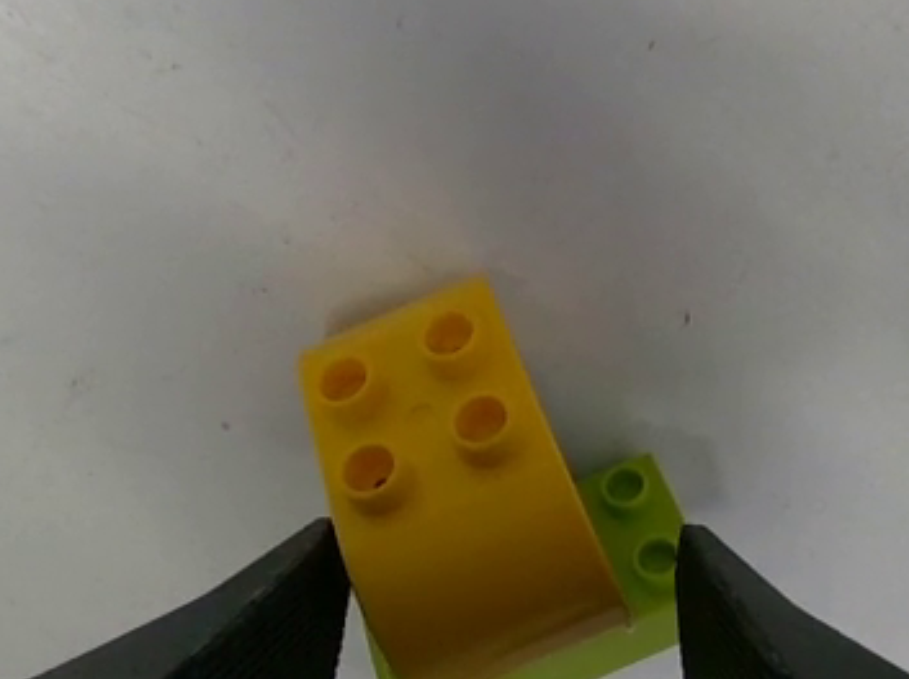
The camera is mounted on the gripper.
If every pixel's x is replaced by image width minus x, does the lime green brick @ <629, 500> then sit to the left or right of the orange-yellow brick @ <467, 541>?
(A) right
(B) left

B

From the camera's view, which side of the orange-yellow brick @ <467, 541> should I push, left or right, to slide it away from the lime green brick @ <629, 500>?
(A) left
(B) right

B

